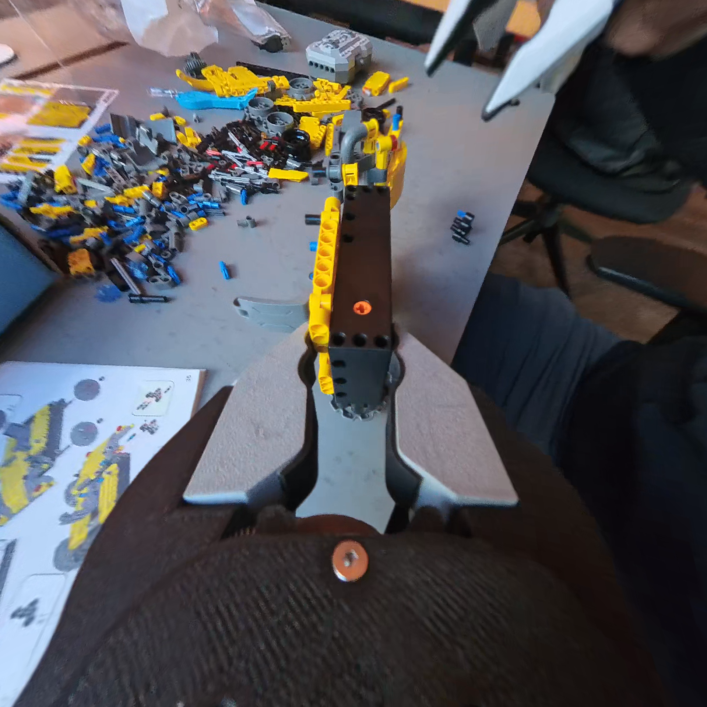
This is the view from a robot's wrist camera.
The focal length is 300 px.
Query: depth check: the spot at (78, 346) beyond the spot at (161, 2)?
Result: no
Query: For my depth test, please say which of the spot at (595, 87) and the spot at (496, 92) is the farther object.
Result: the spot at (595, 87)
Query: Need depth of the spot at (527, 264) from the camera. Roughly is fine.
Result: around 123cm
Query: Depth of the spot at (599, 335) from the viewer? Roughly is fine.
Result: around 35cm
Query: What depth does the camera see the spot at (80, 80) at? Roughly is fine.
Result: around 37cm
